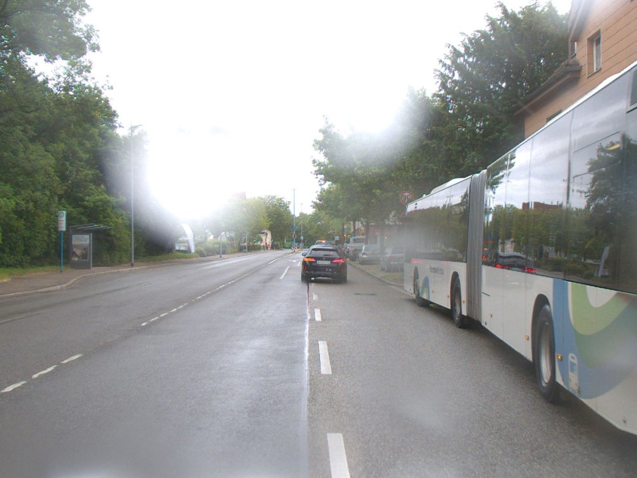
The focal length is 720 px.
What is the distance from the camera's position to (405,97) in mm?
34132

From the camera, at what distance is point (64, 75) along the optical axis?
41176mm

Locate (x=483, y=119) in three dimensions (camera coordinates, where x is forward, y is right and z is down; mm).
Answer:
(30523, 7014, -4860)

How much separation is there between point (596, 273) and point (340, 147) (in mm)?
40817

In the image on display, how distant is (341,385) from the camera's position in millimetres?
7535

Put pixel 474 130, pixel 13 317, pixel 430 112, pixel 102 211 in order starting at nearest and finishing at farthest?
pixel 13 317, pixel 474 130, pixel 430 112, pixel 102 211

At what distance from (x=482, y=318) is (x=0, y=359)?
23.9ft

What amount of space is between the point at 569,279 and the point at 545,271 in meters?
1.04

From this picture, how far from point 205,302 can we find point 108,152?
138ft

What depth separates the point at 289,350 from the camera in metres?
10.1

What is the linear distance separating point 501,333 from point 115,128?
182 ft

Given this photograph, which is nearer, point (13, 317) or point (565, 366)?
point (565, 366)

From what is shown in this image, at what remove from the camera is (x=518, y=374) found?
8.51m

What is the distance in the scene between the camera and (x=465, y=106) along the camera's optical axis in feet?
95.3

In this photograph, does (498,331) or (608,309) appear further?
(498,331)

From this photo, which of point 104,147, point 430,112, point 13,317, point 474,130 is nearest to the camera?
point 13,317

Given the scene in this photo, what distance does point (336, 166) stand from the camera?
149ft

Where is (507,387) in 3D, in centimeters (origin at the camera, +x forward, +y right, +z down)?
(766, 202, 151)

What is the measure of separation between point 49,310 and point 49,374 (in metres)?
8.84

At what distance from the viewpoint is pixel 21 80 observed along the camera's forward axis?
37.2m

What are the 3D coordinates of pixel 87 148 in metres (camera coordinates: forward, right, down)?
(56.60, -18.25, -6.78)

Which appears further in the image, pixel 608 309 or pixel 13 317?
pixel 13 317

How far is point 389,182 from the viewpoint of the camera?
1442 inches
